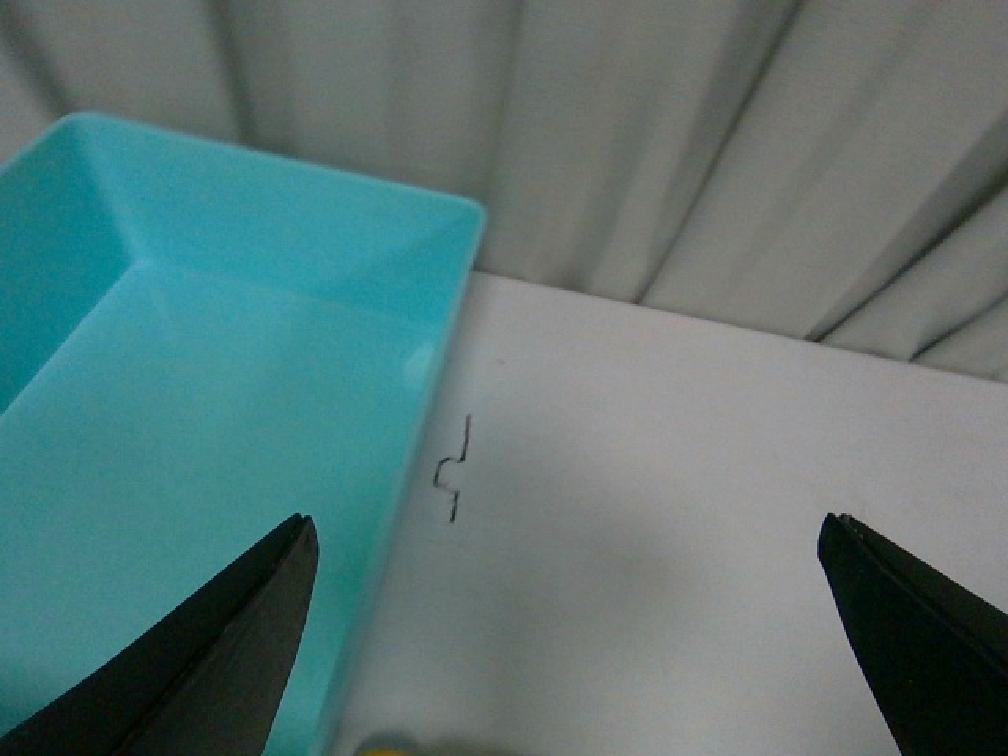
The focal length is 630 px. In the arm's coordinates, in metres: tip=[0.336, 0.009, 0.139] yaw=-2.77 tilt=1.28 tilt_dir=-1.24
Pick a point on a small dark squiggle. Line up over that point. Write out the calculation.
Small dark squiggle: at (466, 440)
Going straight down, the gripper lands: below the image
Offset right in the image ≈ 0.003 m
Offset up in the image ≈ 0.179 m
Image right, in the arm's axes = (cos(yaw), sin(yaw)) = (cos(-2.77), sin(-2.77)) = (-0.932, -0.363)
Image up, in the arm's axes = (-sin(yaw), cos(yaw)) = (0.363, -0.932)
Move = offset right * image right + offset up * image up = 0.003 * (-0.932, -0.363) + 0.179 * (0.363, -0.932) = (0.062, -0.168) m
Target = tip + move = (0.336, 0.009) + (0.062, -0.168) = (0.398, -0.159) m
Length of the move = sqrt(0.062^2 + (-0.168)^2) = 0.179 m
Lined up to begin with (within 0.02 m)? 0.179 >= 0.02, so no
